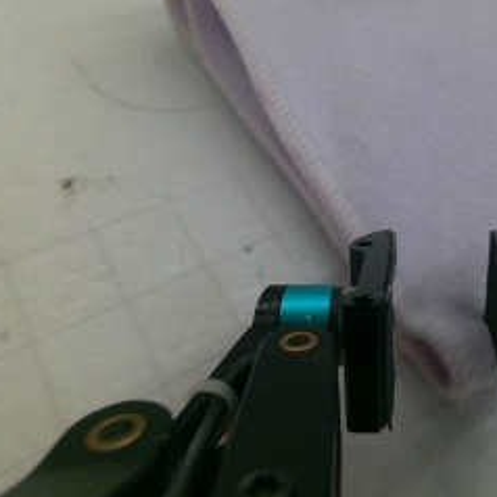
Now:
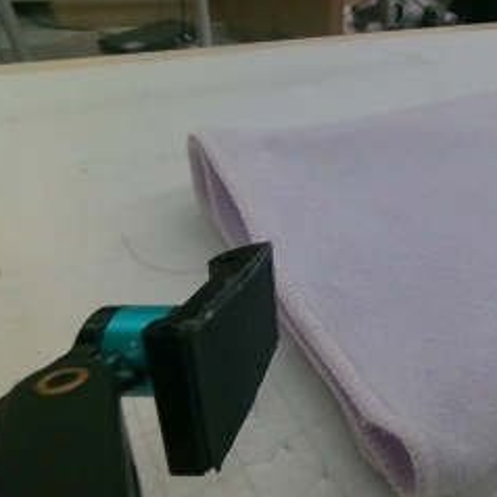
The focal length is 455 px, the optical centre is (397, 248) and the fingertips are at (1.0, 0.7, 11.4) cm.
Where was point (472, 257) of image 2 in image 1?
out of view
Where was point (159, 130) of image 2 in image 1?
out of view
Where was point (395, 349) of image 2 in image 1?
[428, 212]
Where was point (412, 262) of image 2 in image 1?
[446, 111]
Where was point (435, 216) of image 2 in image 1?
[471, 61]
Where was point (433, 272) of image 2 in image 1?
[470, 126]
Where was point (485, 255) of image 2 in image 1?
out of view
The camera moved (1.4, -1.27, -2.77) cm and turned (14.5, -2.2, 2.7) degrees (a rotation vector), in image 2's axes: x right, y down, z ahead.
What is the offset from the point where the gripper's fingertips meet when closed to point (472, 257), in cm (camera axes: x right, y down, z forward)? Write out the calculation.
Match in image 1: out of view, so can't triangulate
Depth ≈ 18.7 cm
Right of the camera = (x − centre x) × depth / focal length = (472 − 397) × 18.7 / 455 = 3.1 cm
Down from the camera = (y − centre y) × depth / focal length = (257 − 248) × 18.7 / 455 = 0.4 cm
From the fingertips = (right, down, depth) − fingertips = (3.1, 0.4, 18.7) − (1.0, 0.7, 11.4) = (2.1, -0.3, 7.3) cm
Between the fingers? no
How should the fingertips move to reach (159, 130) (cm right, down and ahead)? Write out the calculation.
Match in image 1: out of view, so can't triangulate
Depth ≈ 26.1 cm
Right of the camera = (x − centre x) × depth / focal length = (159 − 397) × 26.1 / 455 = -13.7 cm
Down from the camera = (y − centre y) × depth / focal length = (130 − 248) × 26.1 / 455 = -6.8 cm
From the fingertips = (right, down, depth) − fingertips = (-13.7, -6.8, 26.1) − (1.0, 0.7, 11.4) = (-14.7, -7.5, 14.7) cm
Between the fingers? no
